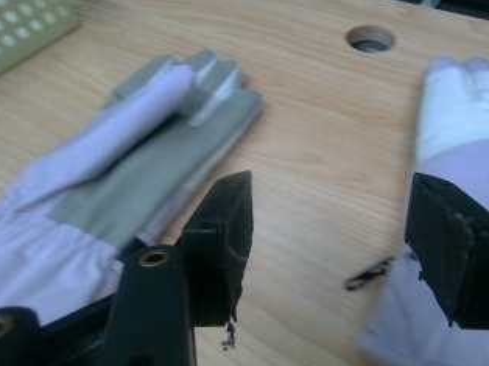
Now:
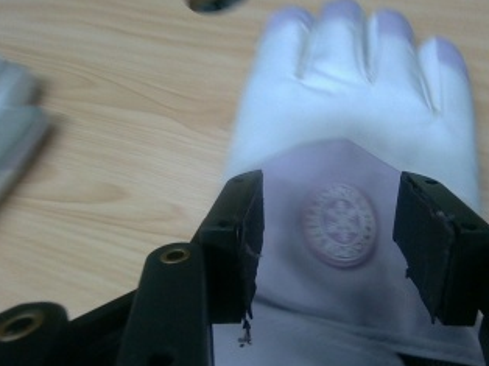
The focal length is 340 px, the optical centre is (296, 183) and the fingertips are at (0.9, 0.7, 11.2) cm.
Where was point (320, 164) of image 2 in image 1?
out of view
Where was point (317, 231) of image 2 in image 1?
out of view
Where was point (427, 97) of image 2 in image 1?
out of view
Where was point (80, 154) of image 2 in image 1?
[283, 130]
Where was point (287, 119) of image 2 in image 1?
[470, 124]
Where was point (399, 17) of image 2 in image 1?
out of view
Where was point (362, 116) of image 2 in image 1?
out of view
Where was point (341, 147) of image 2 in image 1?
out of view
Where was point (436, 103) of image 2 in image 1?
out of view
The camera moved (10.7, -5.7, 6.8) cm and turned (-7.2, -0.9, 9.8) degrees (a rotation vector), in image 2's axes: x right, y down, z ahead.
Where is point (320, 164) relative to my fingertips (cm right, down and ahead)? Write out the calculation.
Same point in image 1: out of view, so can't triangulate
Estimated depth ≈ 12.0 cm
Right of the camera = (x − centre x) × depth ÷ focal length = (320 − 296) × 12.0 ÷ 340 = 0.8 cm
Down from the camera = (y − centre y) × depth ÷ focal length = (164 − 183) × 12.0 ÷ 340 = -0.7 cm
Offset = (right, down, depth) − fingertips = (0.8, -0.7, 12.0) − (0.9, 0.7, 11.2) = (-0.1, -1.4, 0.8) cm
Between the fingers? maybe
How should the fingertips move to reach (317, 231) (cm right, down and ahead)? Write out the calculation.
Same point in image 1: out of view, so can't triangulate
Estimated depth ≈ 10.3 cm
Right of the camera = (x − centre x) × depth ÷ focal length = (317 − 296) × 10.3 ÷ 340 = 0.6 cm
Down from the camera = (y − centre y) × depth ÷ focal length = (231 − 183) × 10.3 ÷ 340 = 1.5 cm
Offset = (right, down, depth) − fingertips = (0.6, 1.5, 10.3) − (0.9, 0.7, 11.2) = (-0.3, 0.8, -0.9) cm
Between the fingers? yes
